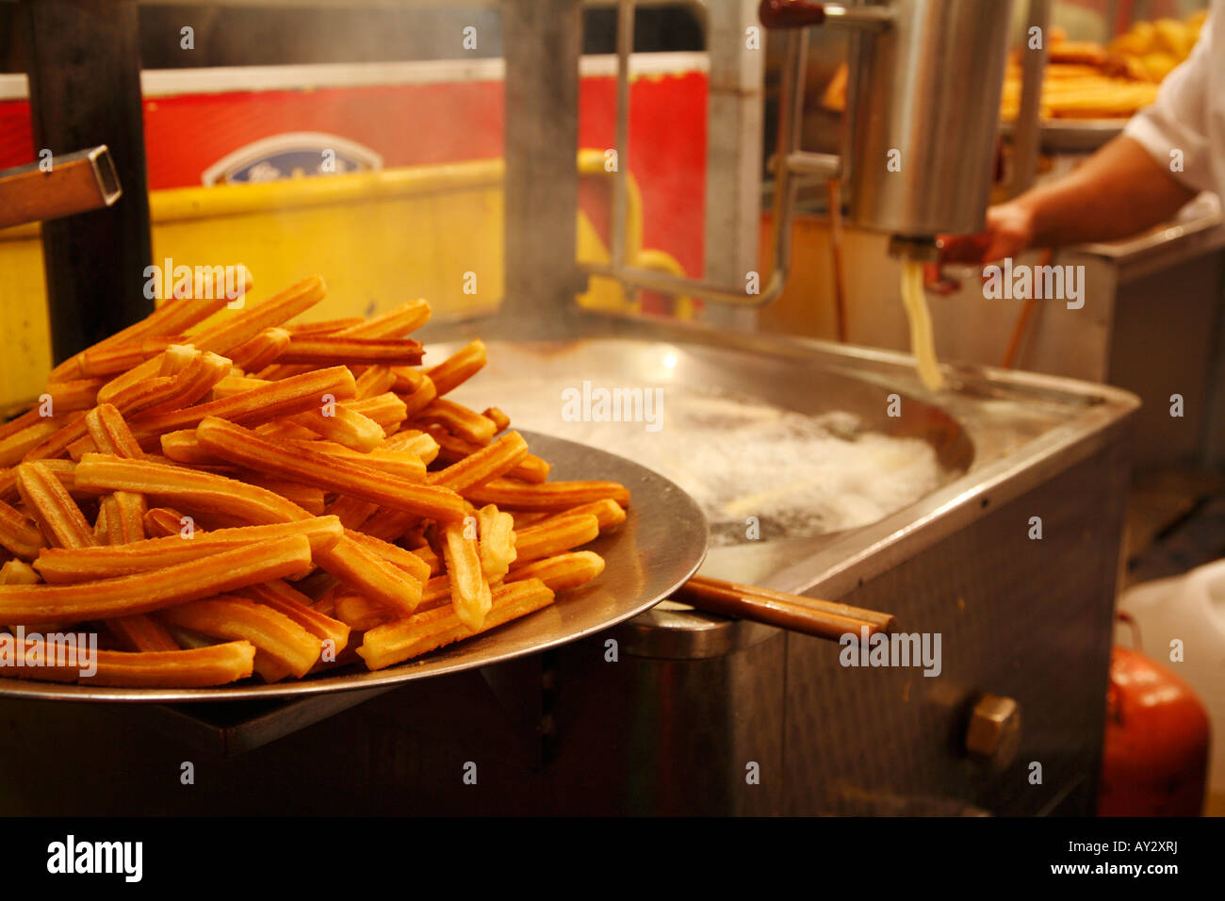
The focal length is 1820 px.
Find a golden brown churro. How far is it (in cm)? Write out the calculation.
Position in the image: (174, 550)
Edge pixels: (38, 569), (339, 525)
Apparent size = sqrt((339 - 38)^2 + (569 - 525)^2) = 304 px
Physical size: about 17.8 cm
Distance = focal length * physical size / apparent size = 1820 * 17.8 / 304 = 106.6 cm
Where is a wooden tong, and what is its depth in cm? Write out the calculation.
Position in the image: (783, 608)
Edge pixels: (675, 591), (890, 628)
Apparent size = sqrt((890 - 675)^2 + (628 - 591)^2) = 218 px
Physical size: about 13.8 cm
Distance = focal length * physical size / apparent size = 1820 * 13.8 / 218 = 115.2 cm
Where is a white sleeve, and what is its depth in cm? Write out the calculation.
Position in the image: (1181, 118)
Edge pixels: (1175, 176), (1209, 19)
Apparent size = sqrt((1209 - 1175)^2 + (176 - 19)^2) = 161 px
Physical size: about 18.0 cm
Distance = focal length * physical size / apparent size = 1820 * 18.0 / 161 = 203.5 cm
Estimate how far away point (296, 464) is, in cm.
111.3
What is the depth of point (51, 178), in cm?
114.2
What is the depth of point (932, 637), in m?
1.423
